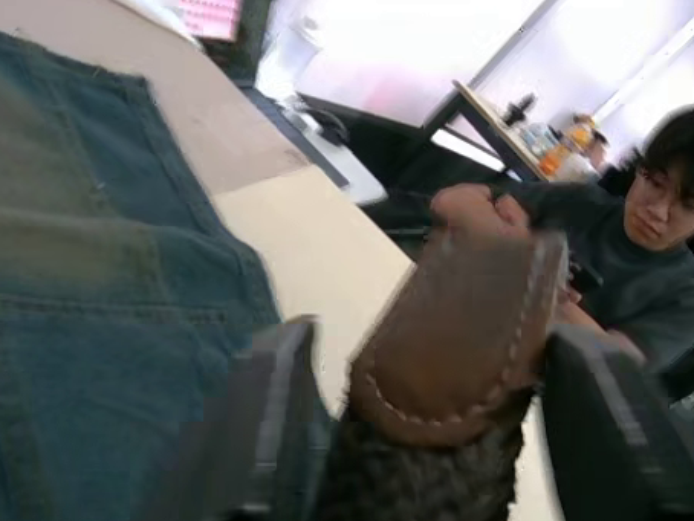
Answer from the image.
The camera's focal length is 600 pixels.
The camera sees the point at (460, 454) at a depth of 0.080m.
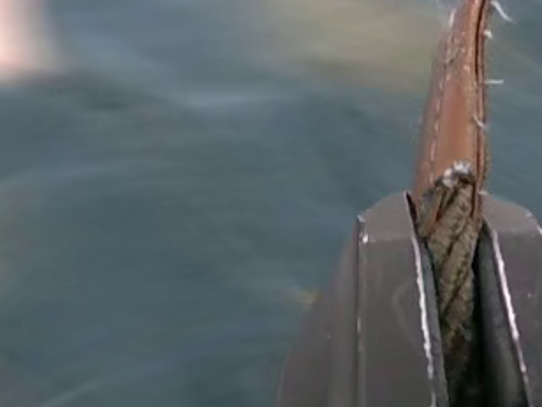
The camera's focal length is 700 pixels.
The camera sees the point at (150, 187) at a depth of 0.267m.
